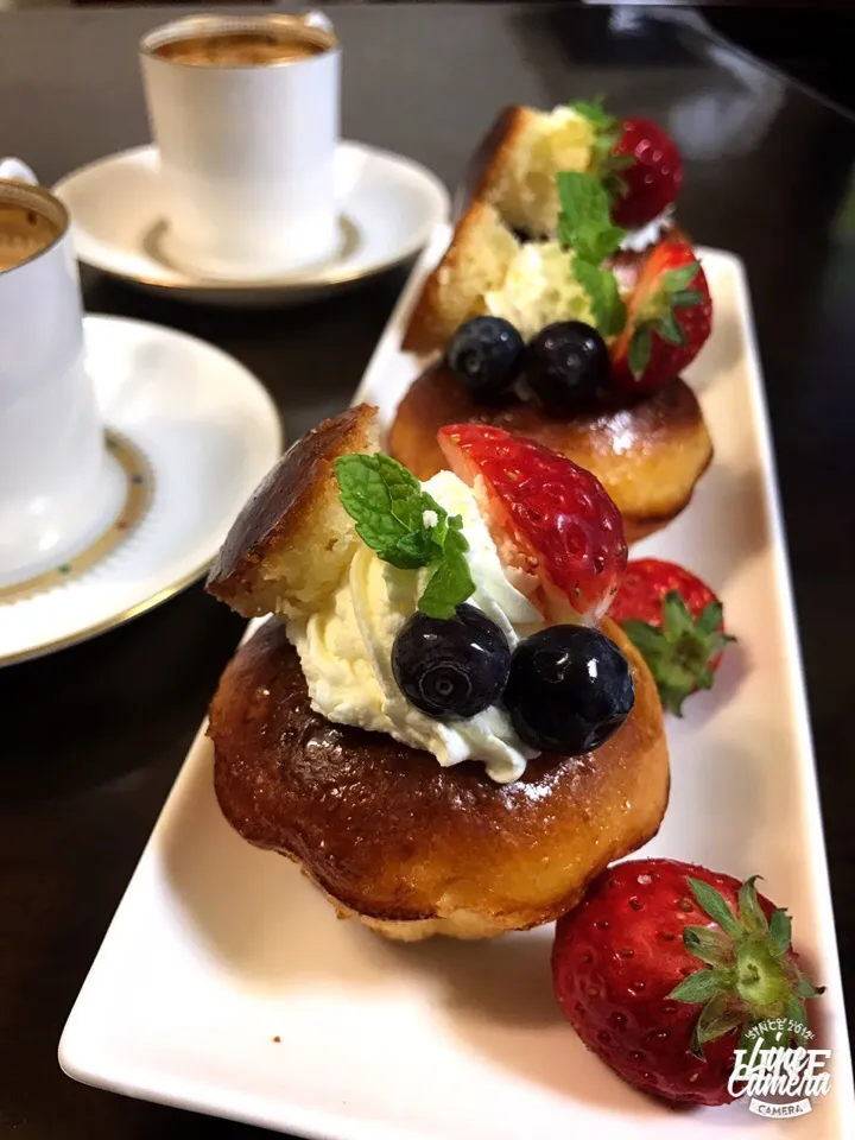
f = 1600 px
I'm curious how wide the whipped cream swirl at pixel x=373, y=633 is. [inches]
1.5
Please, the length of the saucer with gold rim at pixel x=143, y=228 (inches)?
4.1
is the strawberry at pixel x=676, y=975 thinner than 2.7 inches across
Yes
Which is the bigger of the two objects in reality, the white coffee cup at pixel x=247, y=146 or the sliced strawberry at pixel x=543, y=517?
white coffee cup
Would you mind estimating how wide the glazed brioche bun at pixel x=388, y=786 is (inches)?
3.0
